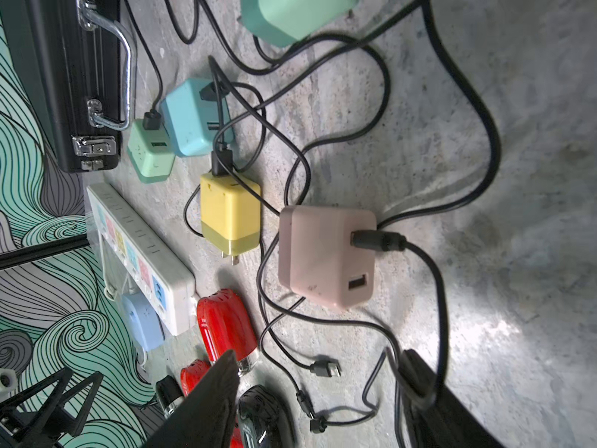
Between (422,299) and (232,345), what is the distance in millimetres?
163

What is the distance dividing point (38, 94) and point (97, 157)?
8.1 cm

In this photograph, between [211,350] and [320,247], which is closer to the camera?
[320,247]

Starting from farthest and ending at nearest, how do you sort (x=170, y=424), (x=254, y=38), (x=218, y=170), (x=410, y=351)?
(x=218, y=170)
(x=254, y=38)
(x=410, y=351)
(x=170, y=424)

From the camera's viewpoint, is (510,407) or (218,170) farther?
(218,170)

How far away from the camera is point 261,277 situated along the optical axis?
20.7 cm

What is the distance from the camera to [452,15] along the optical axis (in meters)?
0.085

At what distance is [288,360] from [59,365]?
2.750 ft

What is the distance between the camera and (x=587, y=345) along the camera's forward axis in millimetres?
82

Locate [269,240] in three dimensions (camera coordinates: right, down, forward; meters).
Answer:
(-0.021, 0.011, 0.189)

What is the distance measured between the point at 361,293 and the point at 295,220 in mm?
43

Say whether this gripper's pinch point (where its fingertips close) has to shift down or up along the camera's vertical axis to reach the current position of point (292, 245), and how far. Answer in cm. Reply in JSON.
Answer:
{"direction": "up", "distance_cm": 4.0}

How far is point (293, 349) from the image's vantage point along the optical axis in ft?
0.662

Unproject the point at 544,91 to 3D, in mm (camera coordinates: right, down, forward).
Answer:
(78, -39, 74)

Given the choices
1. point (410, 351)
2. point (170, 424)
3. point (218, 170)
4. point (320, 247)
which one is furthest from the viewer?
point (218, 170)

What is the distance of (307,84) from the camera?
0.436 feet

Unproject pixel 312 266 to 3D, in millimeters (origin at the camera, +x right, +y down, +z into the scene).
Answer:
(7, 18, 113)

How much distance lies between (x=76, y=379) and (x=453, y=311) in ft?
3.162

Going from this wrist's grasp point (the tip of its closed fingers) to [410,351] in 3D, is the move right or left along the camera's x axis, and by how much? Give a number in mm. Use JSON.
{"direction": "right", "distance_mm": 34}

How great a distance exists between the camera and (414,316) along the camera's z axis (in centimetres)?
12.4

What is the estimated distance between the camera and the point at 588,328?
3.17 inches

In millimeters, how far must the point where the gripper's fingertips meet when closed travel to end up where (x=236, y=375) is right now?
31

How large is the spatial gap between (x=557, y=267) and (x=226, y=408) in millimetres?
123

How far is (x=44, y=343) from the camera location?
716mm

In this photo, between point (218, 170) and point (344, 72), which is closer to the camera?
point (344, 72)

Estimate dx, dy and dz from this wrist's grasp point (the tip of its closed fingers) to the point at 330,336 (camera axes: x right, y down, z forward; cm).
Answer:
(1.5, 2.1, 7.3)

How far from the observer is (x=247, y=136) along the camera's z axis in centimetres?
17.9
